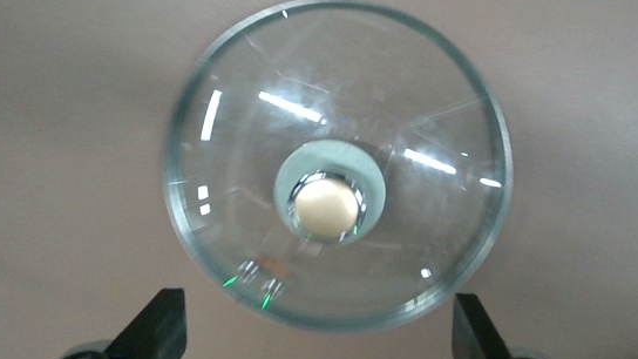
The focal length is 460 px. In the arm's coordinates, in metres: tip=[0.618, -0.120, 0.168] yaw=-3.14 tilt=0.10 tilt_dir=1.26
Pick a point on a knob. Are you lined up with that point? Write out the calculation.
Knob: at (327, 204)
Spot straight below the gripper: (336, 219)
Gap right in the picture ≈ -0.005 m
Gap up in the picture ≈ 0.009 m
Picture right, in the arm's axes = (cos(yaw), sin(yaw)) = (cos(-3.14), sin(-3.14)) = (-1.000, -0.002)
Picture up, in the arm's axes = (-sin(yaw), cos(yaw)) = (0.002, -1.000)
Move = gap right × picture right + gap up × picture up = -0.005 × (-1.000, -0.002) + 0.009 × (0.002, -1.000) = (0.005, -0.009) m
New position = tip + move = (0.618, -0.120) + (0.005, -0.009) = (0.623, -0.129) m
Length of the move = √(0.005² + (-0.009)²) = 0.010 m
Lined up (within 0.02 m)? 0.010 < 0.02, so yes
